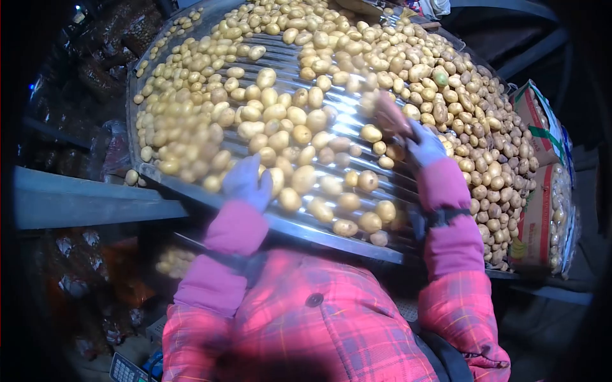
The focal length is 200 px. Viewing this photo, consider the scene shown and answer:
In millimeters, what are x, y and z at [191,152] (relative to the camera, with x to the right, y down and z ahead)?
(-282, -88, 387)

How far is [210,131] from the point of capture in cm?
40.0

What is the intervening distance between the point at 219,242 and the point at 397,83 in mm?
571

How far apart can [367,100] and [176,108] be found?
48.1 centimetres

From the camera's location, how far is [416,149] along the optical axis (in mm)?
341

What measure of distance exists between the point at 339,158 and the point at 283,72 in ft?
0.966

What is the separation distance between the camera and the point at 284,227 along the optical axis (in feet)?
1.278

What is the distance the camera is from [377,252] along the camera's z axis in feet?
1.251

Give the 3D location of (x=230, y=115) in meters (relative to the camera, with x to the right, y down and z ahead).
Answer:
(-0.192, -0.173, 0.402)

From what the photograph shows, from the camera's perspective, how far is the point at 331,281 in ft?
0.696

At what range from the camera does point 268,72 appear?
0.424m

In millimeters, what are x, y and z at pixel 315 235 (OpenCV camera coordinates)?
(4, 90, 384)

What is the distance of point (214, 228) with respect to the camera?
0.297m

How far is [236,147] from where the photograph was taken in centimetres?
43.7

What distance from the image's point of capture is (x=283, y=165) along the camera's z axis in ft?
1.336
